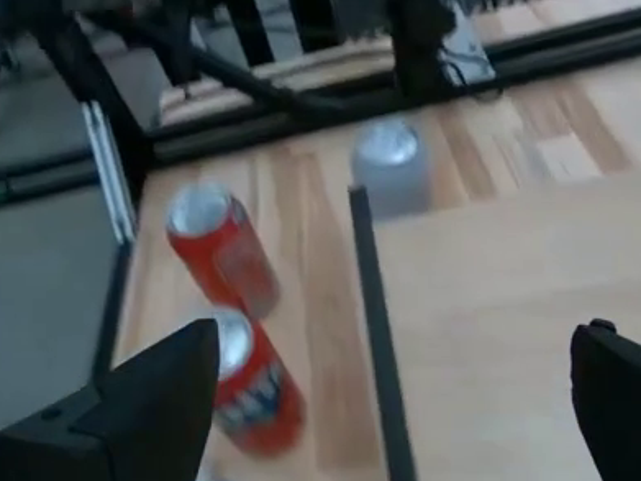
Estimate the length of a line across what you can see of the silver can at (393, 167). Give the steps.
Physical size ≈ 6.1 cm
Edges: (353, 174), (429, 161)
Size in the image = √((429 − 353)² + (174 − 161)²) = 77 px
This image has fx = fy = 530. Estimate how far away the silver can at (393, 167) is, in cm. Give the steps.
Depth = focal length × physical size ÷ size in the image = 530 × 6.1 ÷ 77 = 42.0 cm
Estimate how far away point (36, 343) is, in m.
1.56
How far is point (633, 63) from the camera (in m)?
0.61
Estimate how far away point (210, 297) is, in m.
0.46
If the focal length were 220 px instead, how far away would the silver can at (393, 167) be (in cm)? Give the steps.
Depth = focal length × physical size ÷ size in the image = 220 × 6.1 ÷ 77 = 17.4 cm
